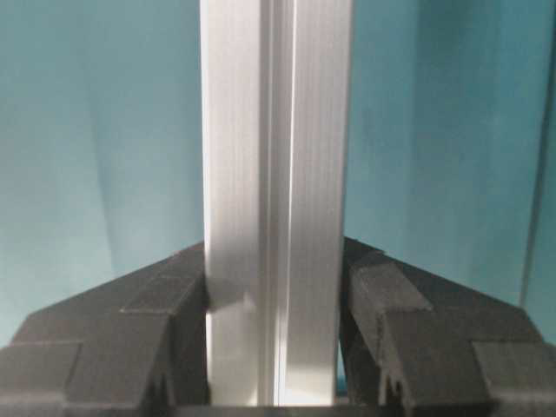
Question: Looking at this photo, what's the depth of the point at (182, 154) in mm? Tell me briefly.
Answer: Around 427 mm.

Question: How far away does the point at (117, 214) sit from the point where this was shot in mm? Tell me briefly.
Answer: About 445 mm from the camera.

Question: How far does the camera sit from the point at (222, 97) in mm? Tell me briefly.
Answer: The point at (222, 97) sits about 109 mm away.

Question: Estimate the distance between the camera and the point at (552, 124). (Unit: mm) Tell me briefly.
Answer: Close to 407 mm.

Question: please estimate depth for the point at (494, 96)
(Unit: mm) Tell me briefly.
Answer: It's about 402 mm away.

Question: distance from camera to the point at (98, 246) in mm? Tell me briefly.
Answer: Maybe 456 mm.

